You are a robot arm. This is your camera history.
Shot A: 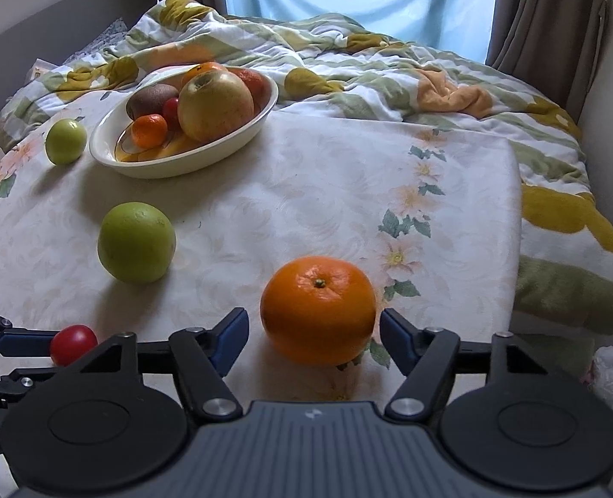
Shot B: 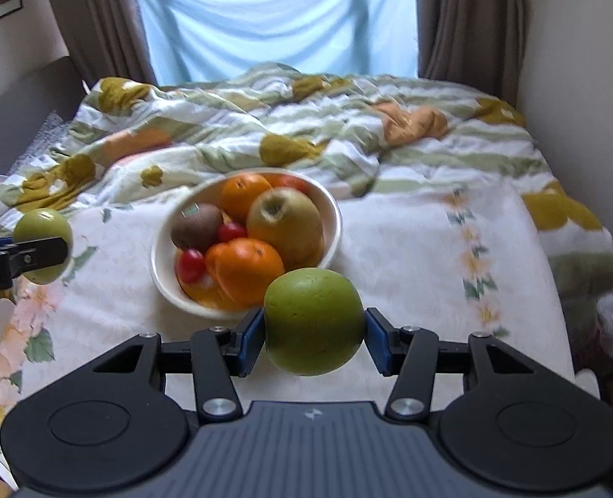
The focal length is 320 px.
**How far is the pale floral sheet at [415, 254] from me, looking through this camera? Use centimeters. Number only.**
30.8

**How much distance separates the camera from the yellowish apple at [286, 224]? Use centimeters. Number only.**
27.3

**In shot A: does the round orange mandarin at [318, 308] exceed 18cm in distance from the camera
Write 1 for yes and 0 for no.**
0

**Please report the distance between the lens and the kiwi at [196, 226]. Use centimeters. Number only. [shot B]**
30.6

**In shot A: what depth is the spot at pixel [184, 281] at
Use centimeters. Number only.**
19.6

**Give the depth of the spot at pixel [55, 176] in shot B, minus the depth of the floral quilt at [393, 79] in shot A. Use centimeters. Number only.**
16.6

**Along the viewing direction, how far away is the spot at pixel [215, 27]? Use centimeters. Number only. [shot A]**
79.3

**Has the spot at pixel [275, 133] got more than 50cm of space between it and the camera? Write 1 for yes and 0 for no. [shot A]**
0

